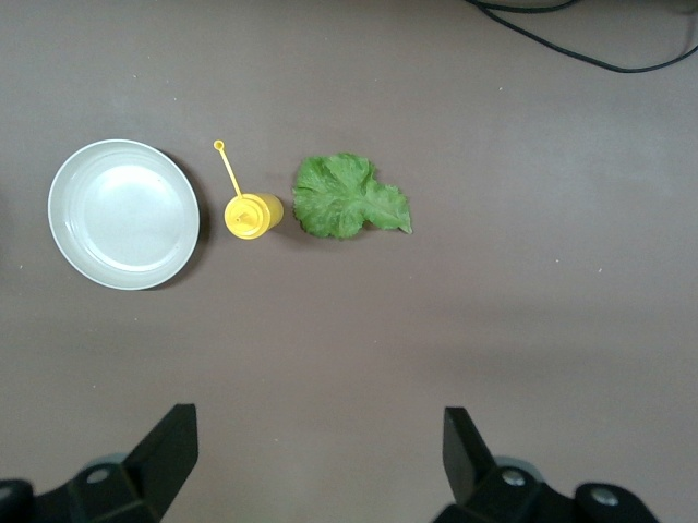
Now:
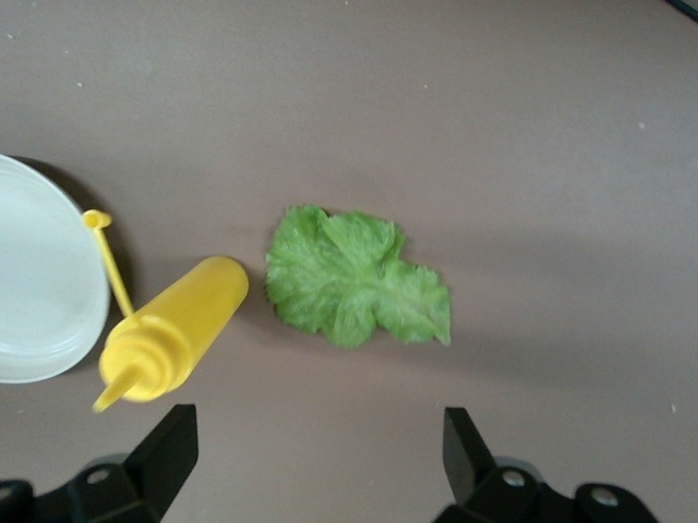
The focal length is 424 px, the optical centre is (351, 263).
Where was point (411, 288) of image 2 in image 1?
[383, 198]
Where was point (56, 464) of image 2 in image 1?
[159, 357]
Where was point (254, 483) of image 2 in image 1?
[296, 352]
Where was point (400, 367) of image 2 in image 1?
[383, 254]
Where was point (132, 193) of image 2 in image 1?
[207, 160]
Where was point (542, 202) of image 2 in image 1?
[453, 139]
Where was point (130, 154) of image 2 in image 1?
[206, 137]
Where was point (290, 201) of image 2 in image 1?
[304, 154]
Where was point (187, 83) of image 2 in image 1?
[238, 91]
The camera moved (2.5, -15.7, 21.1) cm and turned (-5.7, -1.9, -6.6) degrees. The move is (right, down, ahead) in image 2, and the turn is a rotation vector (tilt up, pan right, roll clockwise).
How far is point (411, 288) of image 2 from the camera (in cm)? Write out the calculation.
Match in image 1: (383, 198)
Lens distortion: small
Without the rotation = (383, 198) rotated by (5.7, 1.9, 6.6) degrees = (408, 159)
Parallax in y = 159 - 288 = -129 px
Pixels from centre = 159 - 263 = -104 px
Depth = (focal length * move down - pixels from centre * move ahead) / parallax = (424 * (-15.7) - (-104) * 21.1) / (-129) = (-6656.8 - (-2194.4)) / (-129) = -4462.4 / (-129) = 34.6 cm
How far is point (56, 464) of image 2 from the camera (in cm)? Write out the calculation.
Match in image 1: (159, 357)
Lens distortion: small
Without the rotation = (159, 357) rotated by (5.7, 1.9, 6.6) degrees = (171, 292)
Parallax in y = 292 - 464 = -172 px
Pixels from centre = 292 - 263 = 29 px
Depth = (focal length * move down - pixels from centre * move ahead) / parallax = (424 * (-15.7) - 29 * 21.1) / (-172) = (-6656.8 - 611.9) / (-172) = -7268.7 / (-172) = 42.3 cm
